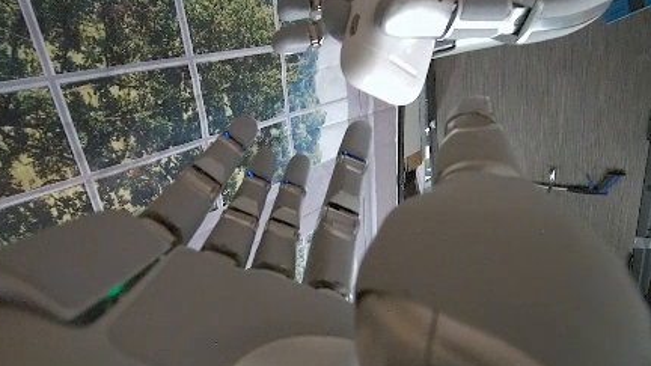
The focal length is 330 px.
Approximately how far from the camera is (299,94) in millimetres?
739

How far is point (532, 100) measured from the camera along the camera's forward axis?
5.748 ft

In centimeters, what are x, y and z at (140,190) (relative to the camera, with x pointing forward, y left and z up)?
(52.8, 30.6, -1.2)

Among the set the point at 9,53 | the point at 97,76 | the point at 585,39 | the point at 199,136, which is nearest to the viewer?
the point at 9,53

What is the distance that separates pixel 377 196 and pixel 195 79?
0.625 metres

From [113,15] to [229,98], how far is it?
0.211m

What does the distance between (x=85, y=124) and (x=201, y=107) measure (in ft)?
0.592

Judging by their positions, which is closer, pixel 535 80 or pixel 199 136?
pixel 199 136

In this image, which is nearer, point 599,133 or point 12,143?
point 12,143

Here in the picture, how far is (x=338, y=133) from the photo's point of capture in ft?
2.784

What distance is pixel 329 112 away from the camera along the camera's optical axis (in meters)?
0.815

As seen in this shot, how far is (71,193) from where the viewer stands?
460 millimetres

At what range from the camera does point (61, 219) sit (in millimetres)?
455

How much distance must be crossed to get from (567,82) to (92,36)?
1.865 m

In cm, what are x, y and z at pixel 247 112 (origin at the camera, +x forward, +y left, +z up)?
(65.1, 15.4, 12.8)

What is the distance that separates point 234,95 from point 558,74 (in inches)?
64.34

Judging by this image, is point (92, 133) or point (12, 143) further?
point (92, 133)

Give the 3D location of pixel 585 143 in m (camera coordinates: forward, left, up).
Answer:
(1.665, -1.187, 0.162)

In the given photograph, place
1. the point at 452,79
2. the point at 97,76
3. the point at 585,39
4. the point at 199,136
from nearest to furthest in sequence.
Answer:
the point at 97,76 → the point at 199,136 → the point at 585,39 → the point at 452,79

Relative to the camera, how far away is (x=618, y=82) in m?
1.535

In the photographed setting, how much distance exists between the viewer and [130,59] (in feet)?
1.611

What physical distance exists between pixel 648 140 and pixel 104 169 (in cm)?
197.7

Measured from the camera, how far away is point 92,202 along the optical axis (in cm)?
48.0
